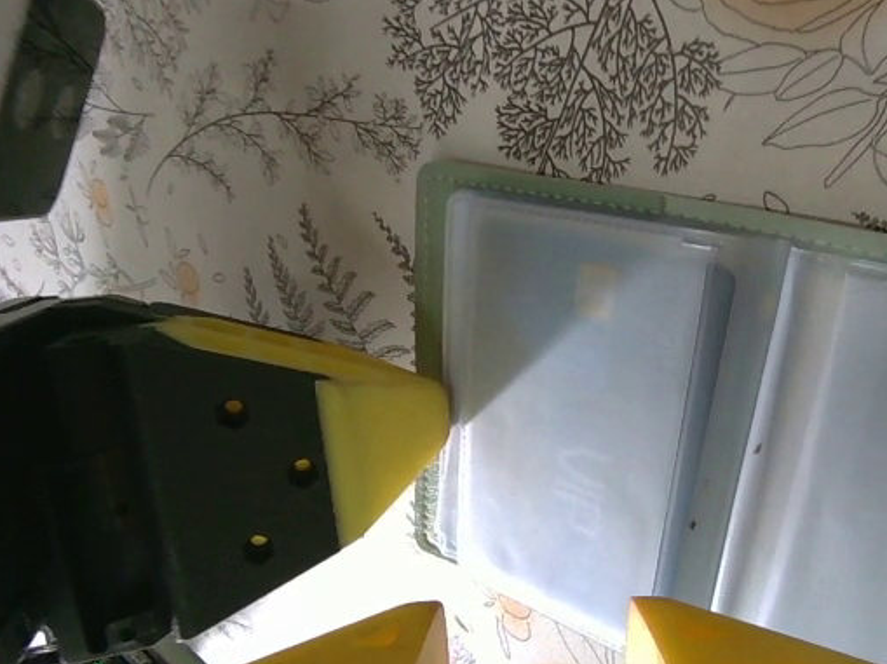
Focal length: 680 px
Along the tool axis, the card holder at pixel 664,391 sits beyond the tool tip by 5cm.
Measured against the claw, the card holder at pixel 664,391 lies right.
